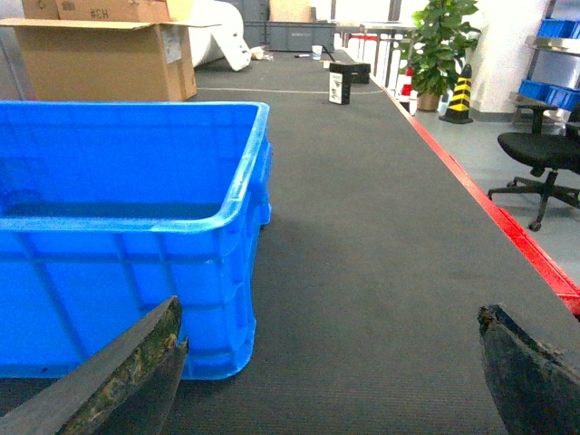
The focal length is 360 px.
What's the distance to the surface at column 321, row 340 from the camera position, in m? 0.37
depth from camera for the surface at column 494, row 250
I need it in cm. 51
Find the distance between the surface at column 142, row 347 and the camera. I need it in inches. 3
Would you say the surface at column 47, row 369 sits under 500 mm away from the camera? Yes.
